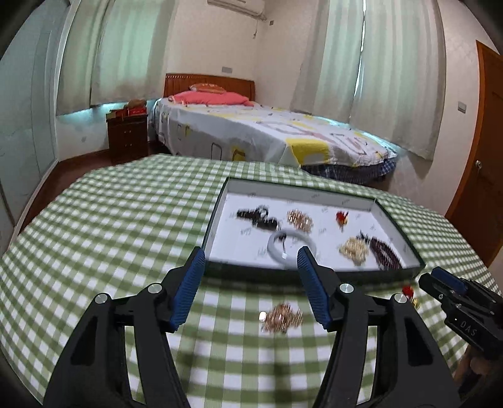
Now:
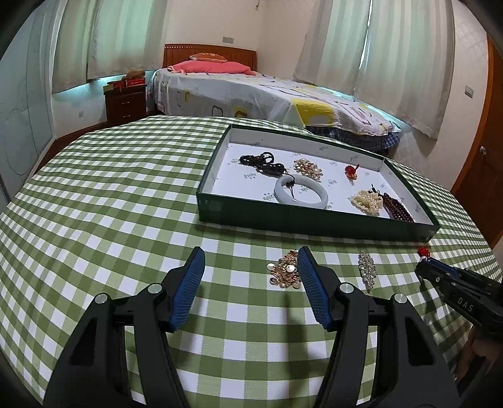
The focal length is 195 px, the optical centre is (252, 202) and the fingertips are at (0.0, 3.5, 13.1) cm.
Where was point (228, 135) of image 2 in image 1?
[225, 188]
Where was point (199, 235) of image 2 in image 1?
[202, 289]
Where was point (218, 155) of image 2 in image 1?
[218, 210]
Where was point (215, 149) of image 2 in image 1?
[215, 205]
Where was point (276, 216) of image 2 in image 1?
[268, 273]
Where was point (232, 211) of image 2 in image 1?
[231, 269]
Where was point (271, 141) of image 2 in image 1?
[266, 192]
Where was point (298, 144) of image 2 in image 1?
[291, 194]
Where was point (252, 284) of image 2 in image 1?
[247, 331]
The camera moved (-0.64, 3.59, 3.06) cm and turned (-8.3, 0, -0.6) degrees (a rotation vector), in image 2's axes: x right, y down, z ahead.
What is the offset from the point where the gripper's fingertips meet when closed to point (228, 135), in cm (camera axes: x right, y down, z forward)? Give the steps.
Match in image 1: (225, 188)
Lens distortion: too large to triangulate
Depth ≈ 31.1 cm
Right of the camera ≈ -4.0 cm
Down from the camera ≈ -11.2 cm
From the fingertips = (right, down, depth) - fingertips = (-4.0, -11.2, 31.1) - (0.0, 3.5, 13.1) = (-4.0, -14.7, 18.0) cm
Between the fingers? no
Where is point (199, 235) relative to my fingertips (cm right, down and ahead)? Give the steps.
Match in image 1: (202, 289)
Lens distortion: too large to triangulate
Depth ≈ 17.1 cm
Right of the camera ≈ -4.8 cm
Down from the camera ≈ 3.0 cm
From the fingertips = (right, down, depth) - fingertips = (-4.8, 3.0, 17.1) - (0.0, 3.5, 13.1) = (-4.8, -0.5, 4.0) cm
Between the fingers? no
